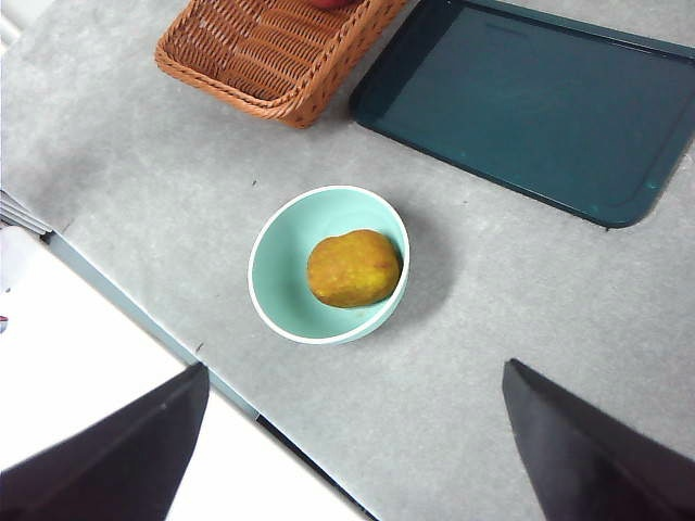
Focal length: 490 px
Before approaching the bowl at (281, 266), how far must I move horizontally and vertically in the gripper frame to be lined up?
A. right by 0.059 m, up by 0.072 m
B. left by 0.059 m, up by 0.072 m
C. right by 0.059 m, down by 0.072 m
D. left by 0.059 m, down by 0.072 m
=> D
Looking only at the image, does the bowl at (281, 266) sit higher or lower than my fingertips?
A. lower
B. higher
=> B
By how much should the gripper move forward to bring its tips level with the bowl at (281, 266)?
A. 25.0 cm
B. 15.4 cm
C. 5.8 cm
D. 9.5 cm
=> A
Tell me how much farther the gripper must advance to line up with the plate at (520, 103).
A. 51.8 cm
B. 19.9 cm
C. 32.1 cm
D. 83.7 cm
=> C
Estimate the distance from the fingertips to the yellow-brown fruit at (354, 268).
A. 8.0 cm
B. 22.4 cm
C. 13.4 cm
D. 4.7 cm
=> B
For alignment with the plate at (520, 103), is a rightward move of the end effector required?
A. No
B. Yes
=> B
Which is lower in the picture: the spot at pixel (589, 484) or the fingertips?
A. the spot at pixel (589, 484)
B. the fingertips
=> A
